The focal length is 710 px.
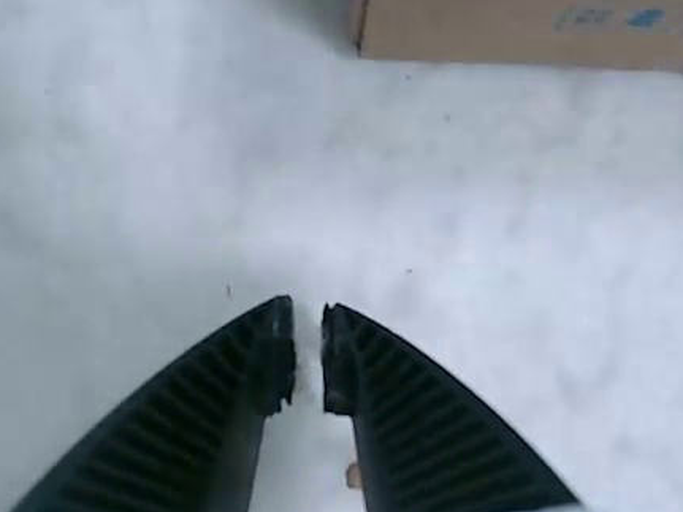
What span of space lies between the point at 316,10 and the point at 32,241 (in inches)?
2.94

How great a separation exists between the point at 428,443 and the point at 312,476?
50mm

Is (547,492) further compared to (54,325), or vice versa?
(54,325)

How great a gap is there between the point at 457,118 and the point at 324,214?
3.5cm

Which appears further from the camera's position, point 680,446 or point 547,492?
point 680,446

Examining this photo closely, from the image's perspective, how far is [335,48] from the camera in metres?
0.150

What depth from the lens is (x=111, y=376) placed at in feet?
0.471

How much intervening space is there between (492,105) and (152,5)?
0.074 meters

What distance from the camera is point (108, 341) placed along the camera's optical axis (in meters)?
0.144

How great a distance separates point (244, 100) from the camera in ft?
0.486

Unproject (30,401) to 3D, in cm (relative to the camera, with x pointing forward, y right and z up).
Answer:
(14.3, -6.1, -2.8)

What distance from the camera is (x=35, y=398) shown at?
143mm

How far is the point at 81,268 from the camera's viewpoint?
0.145 meters

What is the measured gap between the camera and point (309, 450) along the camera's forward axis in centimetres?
14.4

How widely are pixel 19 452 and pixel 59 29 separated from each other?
8.5 centimetres

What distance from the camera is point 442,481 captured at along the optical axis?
93 millimetres

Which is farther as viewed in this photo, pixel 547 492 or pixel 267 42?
pixel 267 42

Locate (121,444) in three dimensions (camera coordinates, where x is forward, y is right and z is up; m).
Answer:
(0.099, -0.030, -0.026)

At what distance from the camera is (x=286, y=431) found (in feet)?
0.473

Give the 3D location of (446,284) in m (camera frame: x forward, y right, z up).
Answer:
(0.147, 0.022, -0.006)

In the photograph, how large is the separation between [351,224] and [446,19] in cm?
4.4
